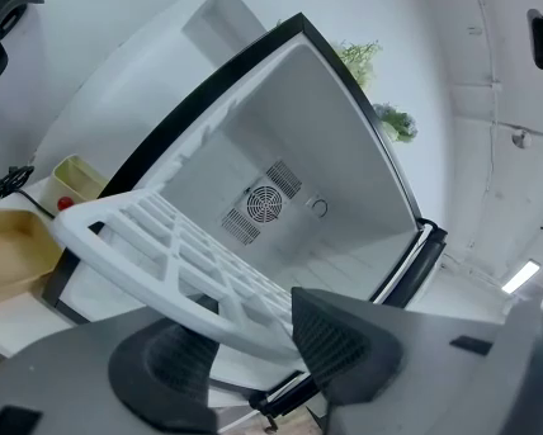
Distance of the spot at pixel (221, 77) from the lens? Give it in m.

0.141 metres

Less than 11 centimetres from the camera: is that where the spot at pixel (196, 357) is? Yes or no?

Yes

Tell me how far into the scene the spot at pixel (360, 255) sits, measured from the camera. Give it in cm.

36.4 centimetres

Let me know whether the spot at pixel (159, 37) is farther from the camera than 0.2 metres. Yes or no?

Yes

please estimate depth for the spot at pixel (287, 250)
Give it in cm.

46.5 centimetres

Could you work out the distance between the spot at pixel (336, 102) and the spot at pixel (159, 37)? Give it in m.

0.591 metres

